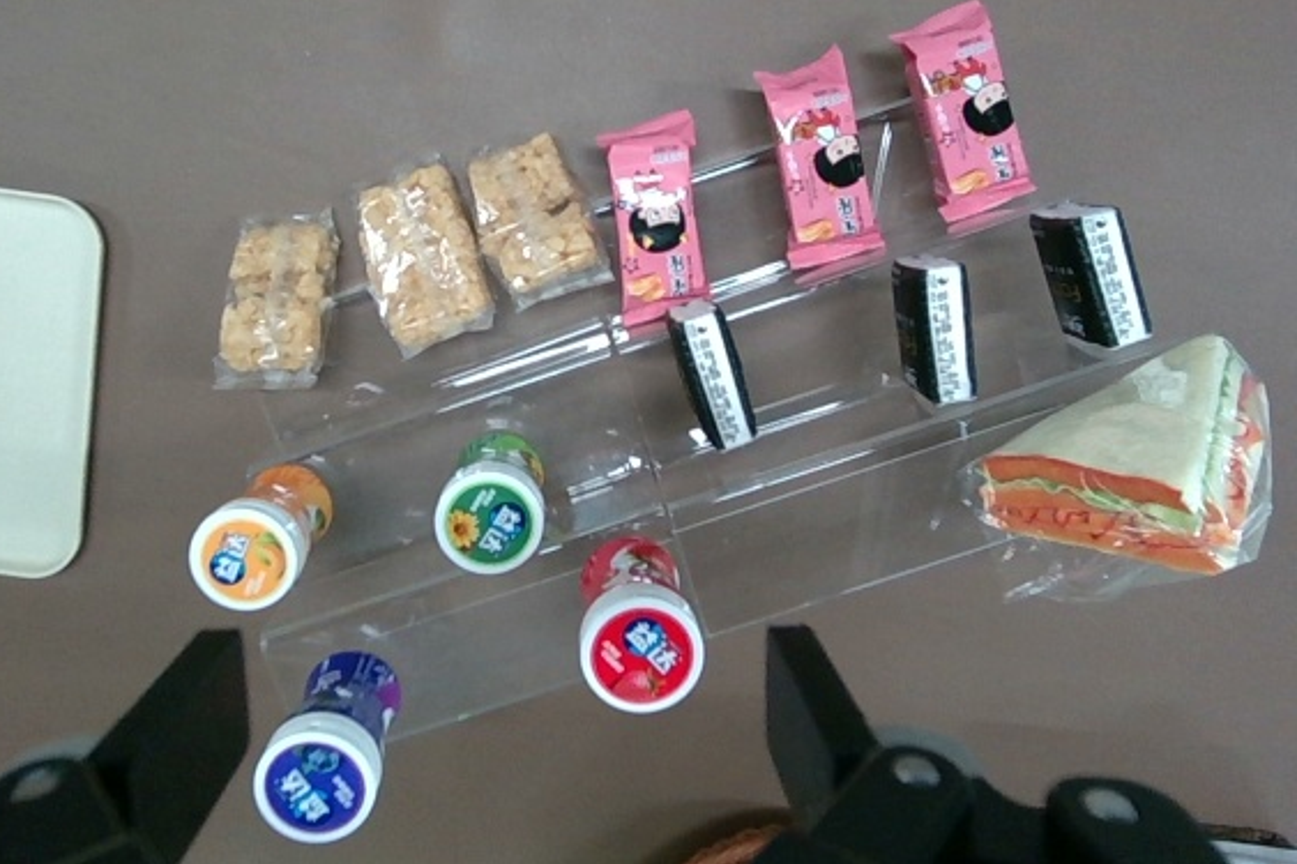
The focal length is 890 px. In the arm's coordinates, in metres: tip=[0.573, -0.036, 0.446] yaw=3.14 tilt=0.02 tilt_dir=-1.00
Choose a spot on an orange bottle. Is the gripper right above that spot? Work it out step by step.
Orange bottle: pixel (254, 537)
Going straight down, the gripper lands at: (567, 337)
Error right in the image ≈ -0.155 m
Error up in the image ≈ -0.078 m
Image right, in the arm's axes = (cos(yaw), sin(yaw)) = (cos(3.14), sin(3.14)) = (-1.000, 0.002)
Image up, in the arm's axes = (-sin(yaw), cos(yaw)) = (-0.002, -1.000)
Move = error right × image right + error up × image up = -0.155 × (-1.000, 0.002) + (-0.078) × (-0.002, -1.000) = (0.155, 0.078) m
Goal = tip + move = (0.573, -0.036) + (0.155, 0.078) = (0.728, 0.042) m
Length of the move = √(0.155² + 0.078²) = 0.174 m
Lined up (within 0.02 m)? 0.174 ≥ 0.02, so no
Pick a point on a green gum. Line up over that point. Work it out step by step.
Green gum: pixel (489, 510)
Going straight down, the gripper lands at: (567, 337)
Error right in the image ≈ -0.037 m
Error up in the image ≈ -0.068 m
Image right, in the arm's axes = (cos(yaw), sin(yaw)) = (cos(3.14), sin(3.14)) = (-1.000, 0.002)
Image up, in the arm's axes = (-sin(yaw), cos(yaw)) = (-0.002, -1.000)
Move = error right × image right + error up × image up = -0.037 × (-1.000, 0.002) + (-0.068) × (-0.002, -1.000) = (0.037, 0.068) m
Goal = tip + move = (0.573, -0.036) + (0.037, 0.068) = (0.610, 0.032) m
Length of the move = √(0.037² + 0.068²) = 0.077 m
Lined up before moving (within 0.02 m)? 0.077 ≥ 0.02, so no
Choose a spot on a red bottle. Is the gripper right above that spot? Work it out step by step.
Red bottle: pixel (634, 637)
Going straight down, the gripper lands at: (567, 337)
Error right in the image ≈ 0.032 m
Error up in the image ≈ -0.106 m
Image right, in the arm's axes = (cos(yaw), sin(yaw)) = (cos(3.14), sin(3.14)) = (-1.000, 0.002)
Image up, in the arm's axes = (-sin(yaw), cos(yaw)) = (-0.002, -1.000)
Move = error right × image right + error up × image up = 0.032 × (-1.000, 0.002) + (-0.106) × (-0.002, -1.000) = (-0.032, 0.106) m
Goal = tip + move = (0.573, -0.036) + (-0.032, 0.106) = (0.541, 0.070) m
Length of the move = √((-0.032)² + 0.106²) = 0.111 m
Lined up (within 0.02 m)? 0.111 ≥ 0.02, so no
